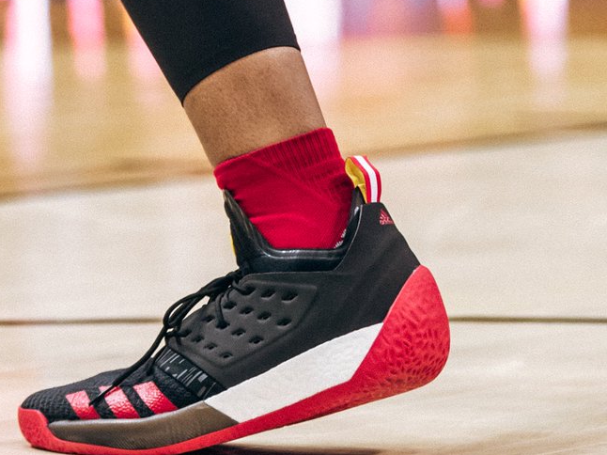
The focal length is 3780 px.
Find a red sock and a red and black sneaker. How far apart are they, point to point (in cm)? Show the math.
Red sock: at (292, 190), depth ≈ 247.9 cm
Red and black sneaker: at (263, 344), depth ≈ 247.5 cm
Difference across the image ≈ 10.3 cm
Depth difference = 247.9 − 247.5 = 0.4 cm
Straight-line distance = √(difference across the image² + depth difference²) = √(10.3² + 0.4²) = 10.3 cm
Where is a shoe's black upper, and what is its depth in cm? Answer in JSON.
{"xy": [261, 314], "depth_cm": 249.0}
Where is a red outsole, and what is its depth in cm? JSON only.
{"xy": [371, 382], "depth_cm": 246.4}
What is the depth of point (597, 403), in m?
2.569
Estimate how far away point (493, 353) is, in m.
2.774
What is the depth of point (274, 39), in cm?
248.8
